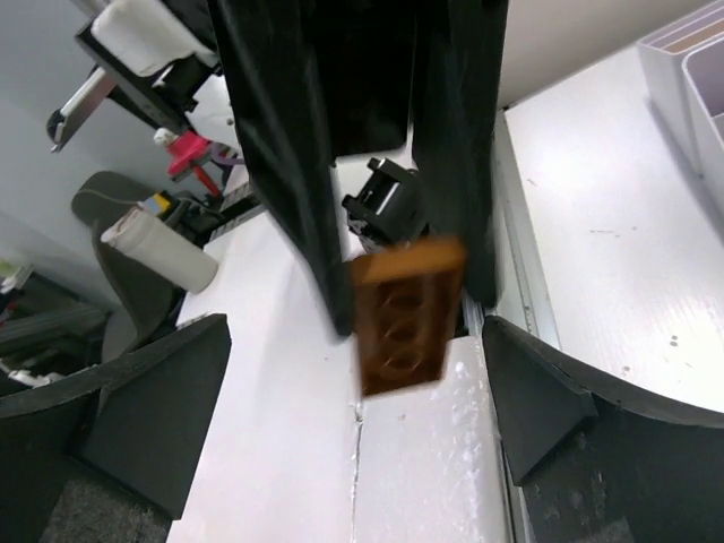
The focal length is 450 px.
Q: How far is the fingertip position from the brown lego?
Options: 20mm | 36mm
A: 36mm
